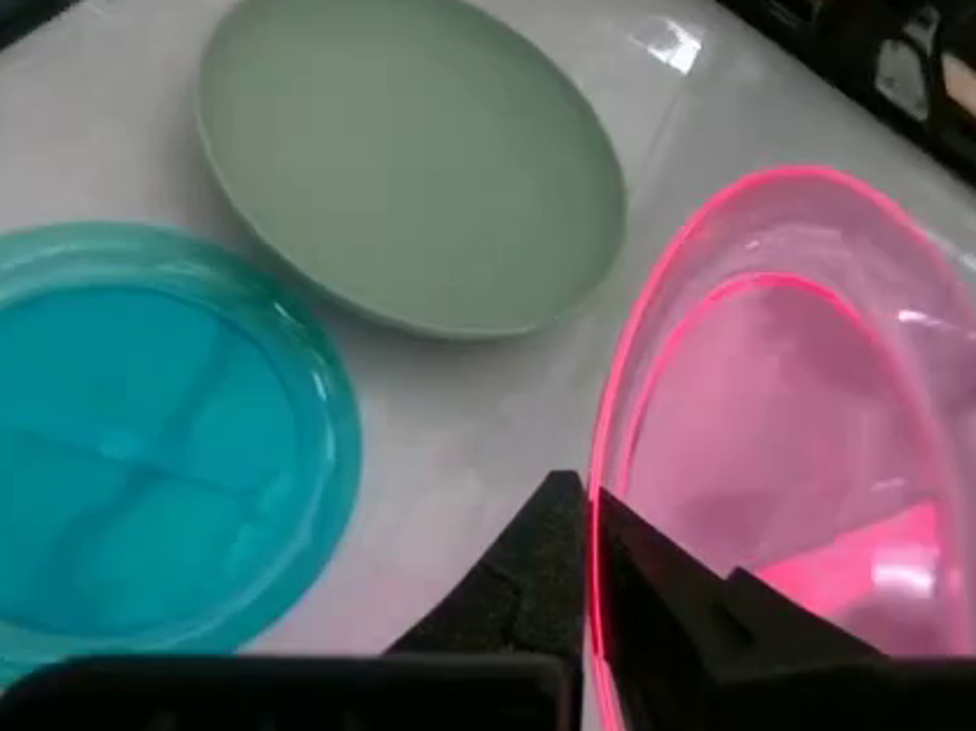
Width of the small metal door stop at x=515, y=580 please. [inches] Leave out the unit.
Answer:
can't see any small metal door stop
How far is the translucent cyan plate at x=82, y=445 from me, looking through this camera in inches? Leave out the unit.
Answer:
9.4
Let me know whether the sage green plate at x=411, y=143 exceeds 4 inches in width. Return a boolean.
Answer:
true
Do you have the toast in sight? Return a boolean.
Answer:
false
